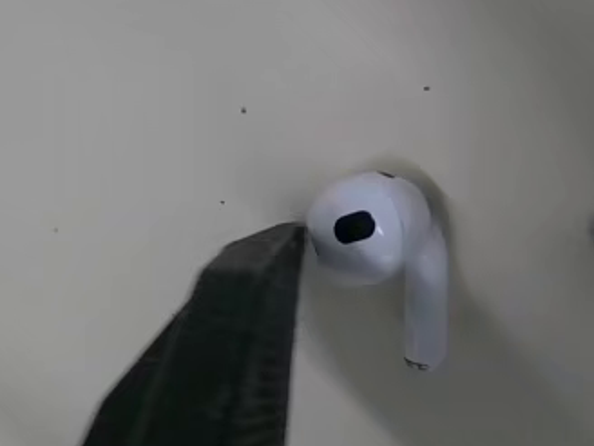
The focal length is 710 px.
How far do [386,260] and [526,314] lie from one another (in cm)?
2.4

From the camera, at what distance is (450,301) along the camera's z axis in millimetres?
105

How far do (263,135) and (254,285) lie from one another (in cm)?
3.2

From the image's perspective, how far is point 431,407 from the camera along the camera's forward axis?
0.111 m

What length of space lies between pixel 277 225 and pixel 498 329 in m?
0.037

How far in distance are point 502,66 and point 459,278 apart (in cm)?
3.2

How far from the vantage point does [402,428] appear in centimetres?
11.2

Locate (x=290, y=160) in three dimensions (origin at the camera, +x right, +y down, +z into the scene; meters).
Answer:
(-0.001, -0.009, 0.105)

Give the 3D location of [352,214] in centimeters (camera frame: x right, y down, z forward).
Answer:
(0.8, -0.1, 9.8)

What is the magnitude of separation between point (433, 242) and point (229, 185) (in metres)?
0.032

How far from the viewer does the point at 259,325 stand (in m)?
0.076

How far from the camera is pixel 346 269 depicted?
0.100m

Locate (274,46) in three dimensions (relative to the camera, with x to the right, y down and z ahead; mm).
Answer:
(-3, -25, 100)

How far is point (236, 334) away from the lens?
0.074 m

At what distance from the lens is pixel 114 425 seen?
72mm

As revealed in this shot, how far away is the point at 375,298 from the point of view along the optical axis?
10.7cm

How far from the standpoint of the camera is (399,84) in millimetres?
98
